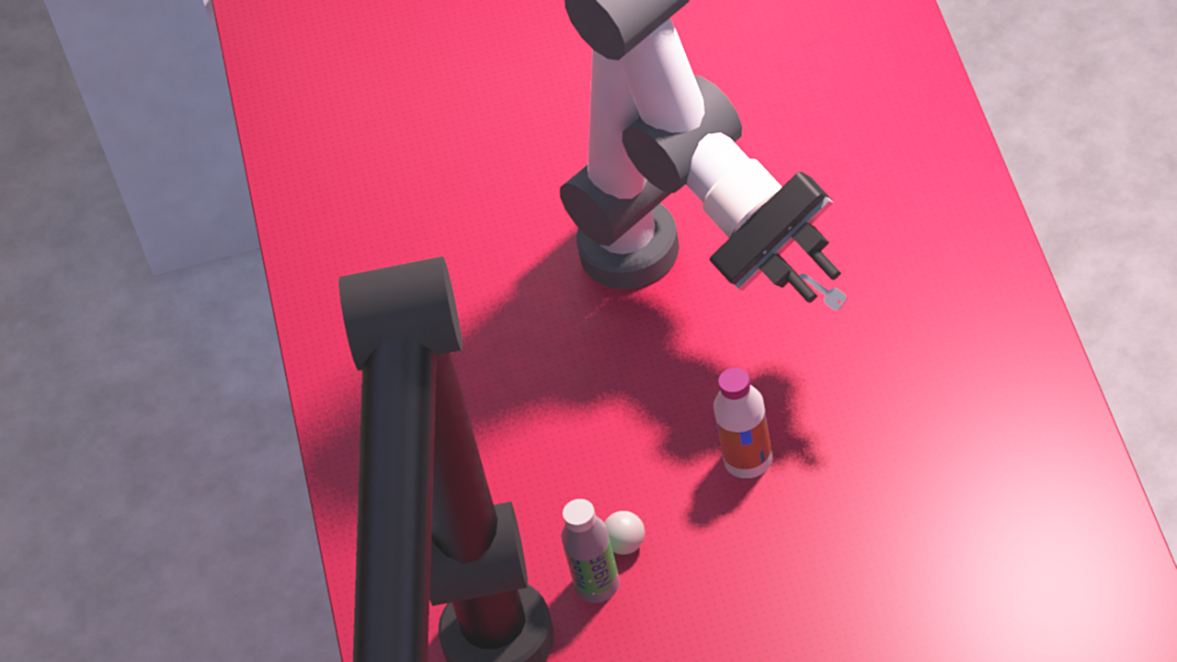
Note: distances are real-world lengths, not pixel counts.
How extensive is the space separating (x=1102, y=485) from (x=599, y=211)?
1.938ft

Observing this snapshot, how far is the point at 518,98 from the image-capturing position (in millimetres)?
3492

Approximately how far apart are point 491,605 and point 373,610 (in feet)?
1.142

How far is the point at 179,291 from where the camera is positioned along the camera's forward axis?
14.563ft

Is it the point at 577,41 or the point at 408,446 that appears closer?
the point at 408,446

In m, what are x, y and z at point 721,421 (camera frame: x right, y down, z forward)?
(0.131, 0.090, 3.046)

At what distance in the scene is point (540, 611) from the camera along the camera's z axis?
9.833 ft

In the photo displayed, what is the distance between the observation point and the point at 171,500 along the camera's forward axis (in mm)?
4197

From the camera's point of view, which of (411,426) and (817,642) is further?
(817,642)

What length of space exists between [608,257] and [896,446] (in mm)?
387

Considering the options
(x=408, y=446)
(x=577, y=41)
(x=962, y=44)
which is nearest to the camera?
(x=408, y=446)

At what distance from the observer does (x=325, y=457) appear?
10.512 ft

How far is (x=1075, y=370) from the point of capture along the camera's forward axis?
3.130m

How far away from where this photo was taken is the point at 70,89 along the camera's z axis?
4738mm

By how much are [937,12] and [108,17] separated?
1.192m

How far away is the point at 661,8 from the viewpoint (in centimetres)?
292.3

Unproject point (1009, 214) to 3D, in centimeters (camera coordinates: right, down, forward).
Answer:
(44.7, -12.4, 327.4)
